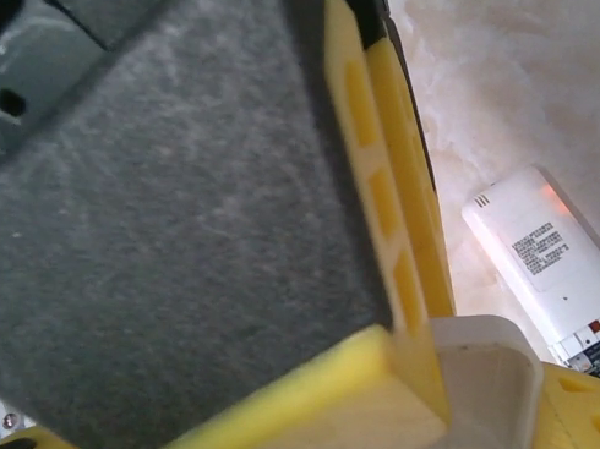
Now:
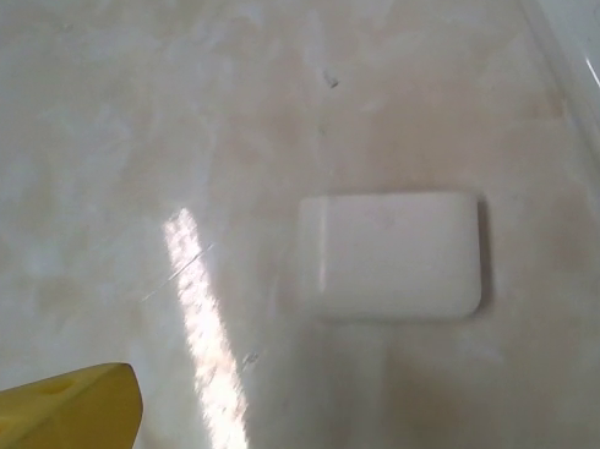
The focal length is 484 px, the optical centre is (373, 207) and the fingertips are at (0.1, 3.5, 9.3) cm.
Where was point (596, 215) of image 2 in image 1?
[525, 334]
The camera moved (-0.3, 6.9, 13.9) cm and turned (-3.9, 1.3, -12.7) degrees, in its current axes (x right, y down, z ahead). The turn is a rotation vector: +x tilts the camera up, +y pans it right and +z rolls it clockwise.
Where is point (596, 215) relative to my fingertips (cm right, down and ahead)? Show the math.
In image 1: (525, 334)
Lens distortion: small
Corrected for the turn = (525, 334) rotated by (3.9, -1.3, 12.7) degrees = (483, 327)
Shift in x = 483 - 596 = -113 px
Pixels from centre = 483 - 373 = 110 px
Depth = (focal length * move right - pixels from centre * move ahead) / shift = (484 * (-0.3) - 110 * 13.9) / (-113) = (-145.2 - 1529) / (-113) = -1674.2 / (-113) = 14.8 cm
Right of the camera = (x - centre x) * depth / focal length = (596 - 373) * 14.8 / 484 = 6.8 cm
Down from the camera = (y - centre y) * depth / focal length = (215 - 207) * 14.8 / 484 = 0.2 cm
From the fingertips = (right, down, depth) - fingertips = (6.8, 0.2, 14.8) - (0.1, 3.5, 9.3) = (6.7, -3.3, 5.5) cm
Between the fingers? no
